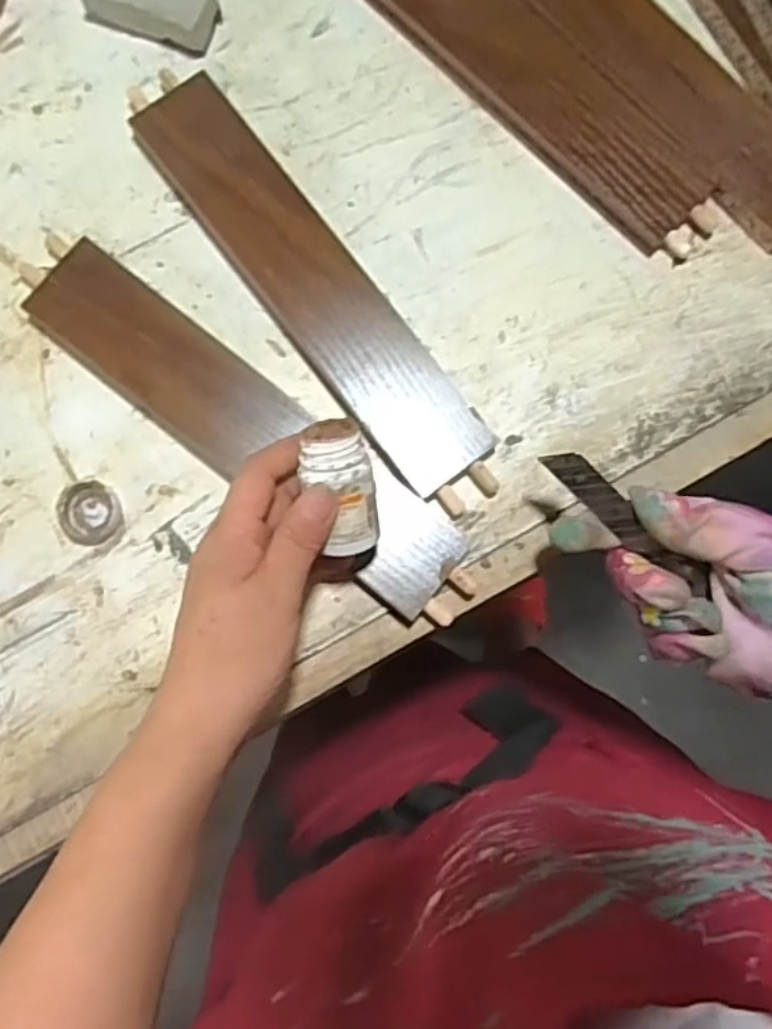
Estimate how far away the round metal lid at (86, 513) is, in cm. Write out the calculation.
Edge pixels: (56, 513), (123, 513)
Physical size: about 3.4 cm
Apparent size = 123 - 56 = 67 px
Focal length: about 780 px
Depth = focal length * physical size / apparent size = 780 * 3.4 / 67 = 39.6 cm
